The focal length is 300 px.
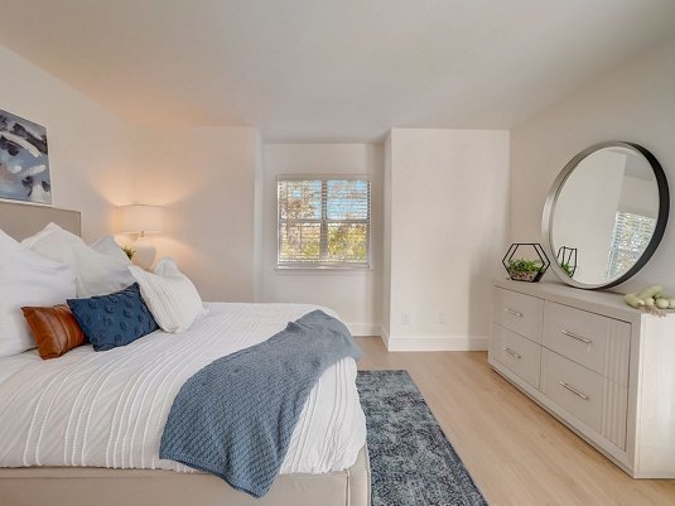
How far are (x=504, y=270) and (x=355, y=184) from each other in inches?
77.0

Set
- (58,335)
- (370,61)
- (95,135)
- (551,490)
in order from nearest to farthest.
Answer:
1. (58,335)
2. (551,490)
3. (370,61)
4. (95,135)

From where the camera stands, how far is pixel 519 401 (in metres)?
2.31

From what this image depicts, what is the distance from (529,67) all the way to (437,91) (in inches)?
24.5

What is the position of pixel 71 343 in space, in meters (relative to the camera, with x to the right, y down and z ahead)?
(-1.11, 0.38, 1.22)

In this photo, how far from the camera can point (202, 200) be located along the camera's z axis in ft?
10.6

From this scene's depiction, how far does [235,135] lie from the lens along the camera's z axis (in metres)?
3.22

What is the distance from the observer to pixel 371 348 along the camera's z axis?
131 inches

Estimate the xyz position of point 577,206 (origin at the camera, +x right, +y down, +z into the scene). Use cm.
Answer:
(190, -37, 247)

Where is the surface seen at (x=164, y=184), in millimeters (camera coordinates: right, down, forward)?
(-1873, -735, 3204)

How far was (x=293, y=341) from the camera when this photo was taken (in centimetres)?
140

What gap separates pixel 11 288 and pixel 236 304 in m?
1.19

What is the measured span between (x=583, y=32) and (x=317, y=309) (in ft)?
7.59

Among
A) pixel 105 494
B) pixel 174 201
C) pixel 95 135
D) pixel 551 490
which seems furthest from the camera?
pixel 174 201

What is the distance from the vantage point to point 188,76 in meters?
2.22

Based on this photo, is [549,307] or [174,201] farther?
[174,201]

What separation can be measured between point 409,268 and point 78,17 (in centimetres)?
317

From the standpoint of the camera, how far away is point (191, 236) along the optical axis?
3.24m

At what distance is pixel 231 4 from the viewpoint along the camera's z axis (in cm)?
155

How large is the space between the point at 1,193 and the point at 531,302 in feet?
12.2

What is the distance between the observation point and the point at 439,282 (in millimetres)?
3370

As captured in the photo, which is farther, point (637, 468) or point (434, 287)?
point (434, 287)

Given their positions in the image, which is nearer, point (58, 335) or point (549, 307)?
point (58, 335)
